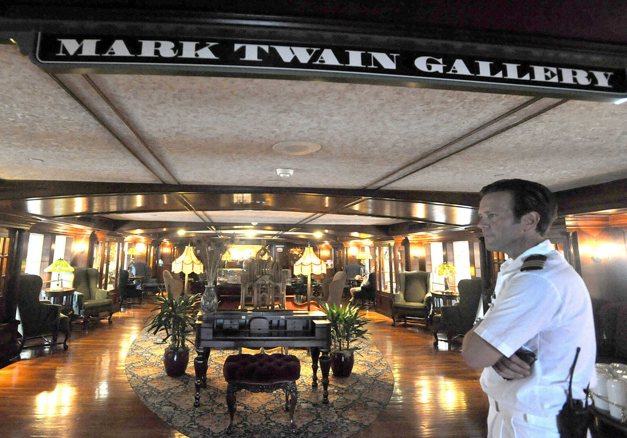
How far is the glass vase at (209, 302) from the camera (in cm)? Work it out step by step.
Edge pixels: (209, 285), (209, 314)
True size ≈ 35.8 cm
Apparent size = 314 − 285 = 29 px
Focal length ≈ 340 px
Distance = focal length × true size / apparent size = 340 × 35.8 / 29 = 419.7 cm
